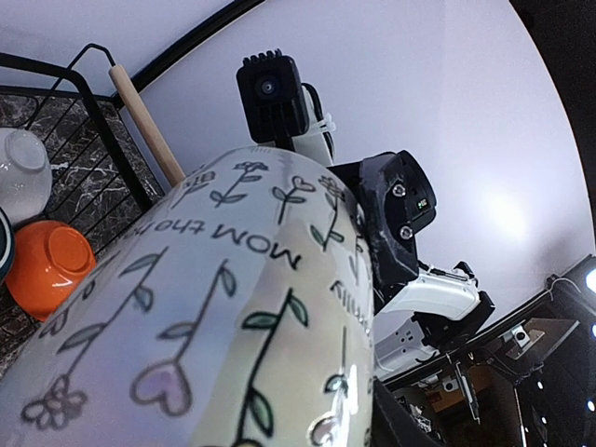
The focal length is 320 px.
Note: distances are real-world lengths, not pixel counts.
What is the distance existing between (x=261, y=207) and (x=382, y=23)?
700 mm

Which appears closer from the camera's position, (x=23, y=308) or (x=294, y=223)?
(x=294, y=223)

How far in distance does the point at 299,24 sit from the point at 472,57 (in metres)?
0.40

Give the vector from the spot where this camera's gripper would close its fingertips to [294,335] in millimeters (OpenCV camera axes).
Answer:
(-2, -36, -42)

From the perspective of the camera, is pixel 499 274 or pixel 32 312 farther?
pixel 499 274

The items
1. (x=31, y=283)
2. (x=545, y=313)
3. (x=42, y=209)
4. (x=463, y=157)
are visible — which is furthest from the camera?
(x=545, y=313)

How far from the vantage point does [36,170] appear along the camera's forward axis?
0.25 meters

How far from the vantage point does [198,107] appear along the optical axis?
2.219ft

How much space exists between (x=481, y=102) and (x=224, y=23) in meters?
0.61

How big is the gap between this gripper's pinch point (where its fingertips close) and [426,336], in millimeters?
429

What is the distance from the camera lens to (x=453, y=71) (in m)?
0.59

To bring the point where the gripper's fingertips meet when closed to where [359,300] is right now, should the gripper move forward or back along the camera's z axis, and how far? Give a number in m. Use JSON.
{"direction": "back", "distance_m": 0.018}

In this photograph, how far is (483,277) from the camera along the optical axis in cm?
70.1

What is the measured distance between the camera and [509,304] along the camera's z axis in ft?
2.33

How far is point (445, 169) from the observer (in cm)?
65.0

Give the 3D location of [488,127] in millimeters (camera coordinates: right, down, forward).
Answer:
(452, -221, 610)

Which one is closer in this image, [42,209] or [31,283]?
[31,283]

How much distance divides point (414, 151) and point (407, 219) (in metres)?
0.56

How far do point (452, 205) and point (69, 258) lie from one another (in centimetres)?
71.8

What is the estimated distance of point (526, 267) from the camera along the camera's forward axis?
0.68m

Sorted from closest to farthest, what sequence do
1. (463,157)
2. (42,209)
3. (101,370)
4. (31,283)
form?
(101,370), (31,283), (42,209), (463,157)

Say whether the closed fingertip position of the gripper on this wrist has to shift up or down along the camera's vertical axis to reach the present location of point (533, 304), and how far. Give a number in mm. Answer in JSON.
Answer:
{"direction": "down", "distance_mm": 170}

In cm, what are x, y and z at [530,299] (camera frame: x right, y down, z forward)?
(66.8, 20.9, 69.8)

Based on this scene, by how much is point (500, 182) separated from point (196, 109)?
28.77 inches

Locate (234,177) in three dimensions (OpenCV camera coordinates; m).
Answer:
(-0.016, -0.013, 0.090)

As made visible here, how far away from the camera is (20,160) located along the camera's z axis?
0.23 meters

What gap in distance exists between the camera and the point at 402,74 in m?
0.61
